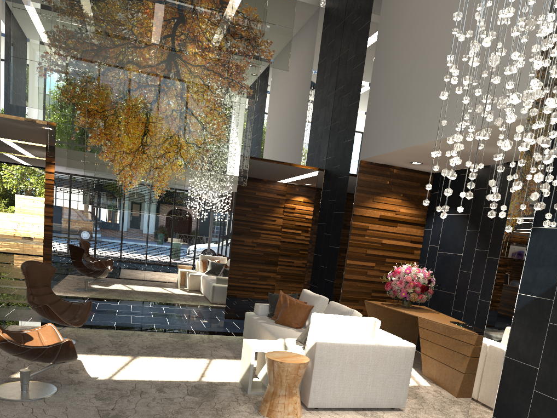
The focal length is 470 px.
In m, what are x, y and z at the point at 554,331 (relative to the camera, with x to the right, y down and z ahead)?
(2.15, 0.93, 3.56)

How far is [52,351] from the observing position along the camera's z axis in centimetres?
361

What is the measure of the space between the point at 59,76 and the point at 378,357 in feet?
17.8

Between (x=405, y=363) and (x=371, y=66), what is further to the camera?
(x=371, y=66)

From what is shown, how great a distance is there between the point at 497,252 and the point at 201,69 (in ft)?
15.5

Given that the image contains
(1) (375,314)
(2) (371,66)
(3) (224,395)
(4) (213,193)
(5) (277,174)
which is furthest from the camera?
(5) (277,174)

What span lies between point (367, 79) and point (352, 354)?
4.75 meters

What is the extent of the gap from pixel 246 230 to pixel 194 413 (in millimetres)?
7719

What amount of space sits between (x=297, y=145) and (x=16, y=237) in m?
11.3

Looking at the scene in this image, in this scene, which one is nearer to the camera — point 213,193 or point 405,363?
point 405,363

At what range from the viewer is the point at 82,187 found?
7.57 m

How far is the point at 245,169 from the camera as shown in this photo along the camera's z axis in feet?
24.2

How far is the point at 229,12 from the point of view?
24.1ft

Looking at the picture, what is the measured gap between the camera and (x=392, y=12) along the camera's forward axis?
719cm

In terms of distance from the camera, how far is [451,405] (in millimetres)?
4637

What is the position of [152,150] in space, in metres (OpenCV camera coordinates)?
(-1.76, -0.79, 6.99)

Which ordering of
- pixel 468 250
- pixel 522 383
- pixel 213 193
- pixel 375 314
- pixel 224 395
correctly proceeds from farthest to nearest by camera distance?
pixel 213 193 → pixel 375 314 → pixel 468 250 → pixel 224 395 → pixel 522 383

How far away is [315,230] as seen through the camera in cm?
876

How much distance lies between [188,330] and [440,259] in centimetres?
396

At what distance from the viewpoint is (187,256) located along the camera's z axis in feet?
26.2

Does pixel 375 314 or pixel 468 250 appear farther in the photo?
pixel 375 314

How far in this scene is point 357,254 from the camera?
7.40 meters

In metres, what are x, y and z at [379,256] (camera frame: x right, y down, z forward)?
(1.60, 0.74, 7.51)
